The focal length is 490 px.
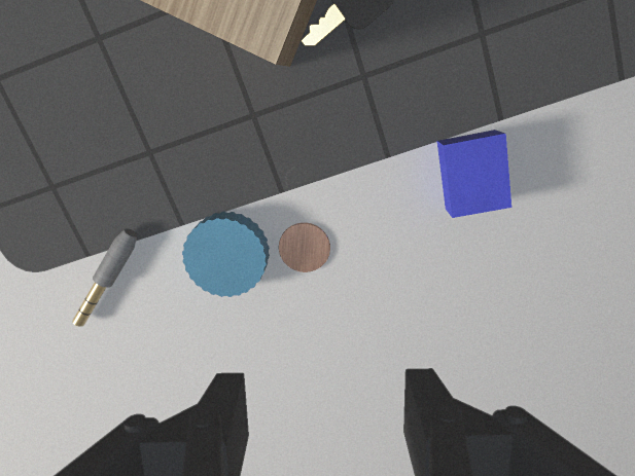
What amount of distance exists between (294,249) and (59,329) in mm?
138

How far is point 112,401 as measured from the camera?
28.0cm

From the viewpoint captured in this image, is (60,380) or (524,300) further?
(60,380)

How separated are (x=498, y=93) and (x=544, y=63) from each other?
22 millimetres

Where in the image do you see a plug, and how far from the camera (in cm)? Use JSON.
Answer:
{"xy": [107, 272], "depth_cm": 24.2}

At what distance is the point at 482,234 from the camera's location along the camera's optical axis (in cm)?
23.9

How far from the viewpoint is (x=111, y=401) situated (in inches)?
11.02

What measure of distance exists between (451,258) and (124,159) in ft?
0.545

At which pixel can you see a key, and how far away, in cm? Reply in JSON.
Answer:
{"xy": [350, 12], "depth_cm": 20.6}

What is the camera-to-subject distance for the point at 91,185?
239 millimetres

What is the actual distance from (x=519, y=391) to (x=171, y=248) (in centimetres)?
20.1

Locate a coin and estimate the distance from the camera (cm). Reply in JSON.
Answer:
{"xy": [304, 247], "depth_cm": 24.3}

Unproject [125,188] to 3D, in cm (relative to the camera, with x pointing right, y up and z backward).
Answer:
(-9.4, 2.4, -23.9)

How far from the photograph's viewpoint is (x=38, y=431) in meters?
0.289

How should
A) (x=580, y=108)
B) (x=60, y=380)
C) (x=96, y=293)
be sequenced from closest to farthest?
(x=580, y=108) < (x=96, y=293) < (x=60, y=380)

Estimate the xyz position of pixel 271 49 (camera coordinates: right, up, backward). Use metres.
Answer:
(-0.016, 0.065, -0.168)

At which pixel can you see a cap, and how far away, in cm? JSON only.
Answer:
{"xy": [225, 254], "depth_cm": 23.4}

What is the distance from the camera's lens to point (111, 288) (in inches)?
10.12

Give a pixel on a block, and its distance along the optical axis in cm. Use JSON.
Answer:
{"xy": [474, 173], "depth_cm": 21.3}

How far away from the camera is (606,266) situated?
0.790ft

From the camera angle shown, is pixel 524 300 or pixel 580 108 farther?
pixel 524 300

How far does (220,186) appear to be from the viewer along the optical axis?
236 millimetres
